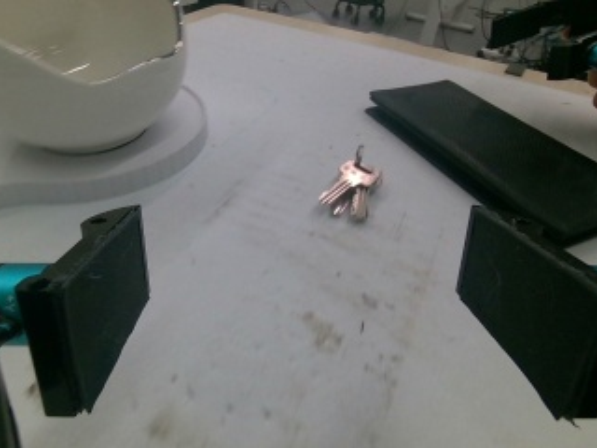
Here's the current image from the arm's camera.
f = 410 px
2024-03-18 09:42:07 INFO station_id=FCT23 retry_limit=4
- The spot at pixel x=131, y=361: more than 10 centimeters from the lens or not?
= yes
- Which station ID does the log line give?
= FCT23
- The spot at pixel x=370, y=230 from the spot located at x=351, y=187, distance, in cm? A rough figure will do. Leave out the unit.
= 3
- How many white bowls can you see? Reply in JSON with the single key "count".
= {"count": 1}
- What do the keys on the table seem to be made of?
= They seem to be made of shiny metal.
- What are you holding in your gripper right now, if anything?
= Nothing, it's empty.
